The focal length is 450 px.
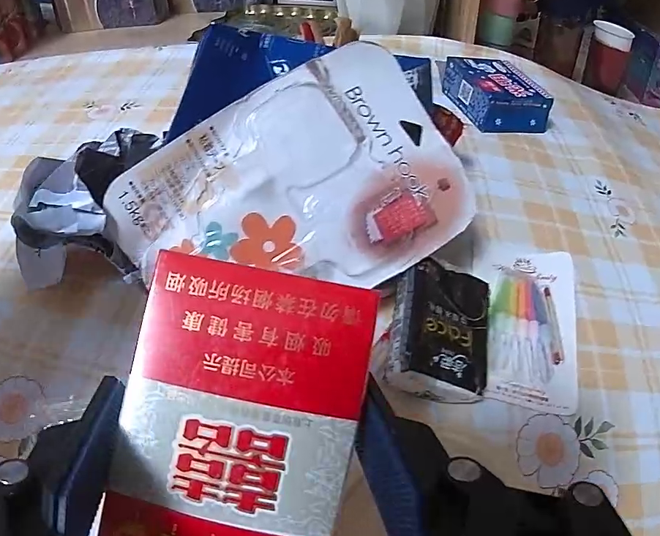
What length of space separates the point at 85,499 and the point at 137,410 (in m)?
0.027

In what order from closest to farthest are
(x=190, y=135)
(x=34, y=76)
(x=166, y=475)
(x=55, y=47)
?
(x=166, y=475), (x=190, y=135), (x=34, y=76), (x=55, y=47)

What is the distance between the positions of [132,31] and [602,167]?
71.3 centimetres

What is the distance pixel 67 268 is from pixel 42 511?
0.724 feet

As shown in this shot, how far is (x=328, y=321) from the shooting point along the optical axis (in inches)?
4.08

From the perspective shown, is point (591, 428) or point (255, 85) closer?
point (591, 428)

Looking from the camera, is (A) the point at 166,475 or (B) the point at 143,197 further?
(B) the point at 143,197

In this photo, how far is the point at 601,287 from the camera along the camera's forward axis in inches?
10.39

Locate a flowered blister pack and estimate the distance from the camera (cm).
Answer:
(296, 178), 20.5 cm

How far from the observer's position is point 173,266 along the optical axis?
0.330 feet

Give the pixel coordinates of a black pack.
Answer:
(446, 338)

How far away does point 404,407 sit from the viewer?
0.203 meters

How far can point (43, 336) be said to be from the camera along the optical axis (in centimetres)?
20.8

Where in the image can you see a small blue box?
(497, 93)

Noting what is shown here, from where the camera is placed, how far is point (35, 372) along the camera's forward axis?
0.632 feet

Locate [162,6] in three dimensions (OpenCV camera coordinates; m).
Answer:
(-0.269, -0.461, 0.652)

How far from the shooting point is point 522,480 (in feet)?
0.591

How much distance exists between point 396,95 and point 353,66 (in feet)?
0.086

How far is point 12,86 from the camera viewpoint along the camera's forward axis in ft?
1.431

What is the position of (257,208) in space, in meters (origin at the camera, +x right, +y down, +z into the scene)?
(-0.033, -0.027, 0.205)
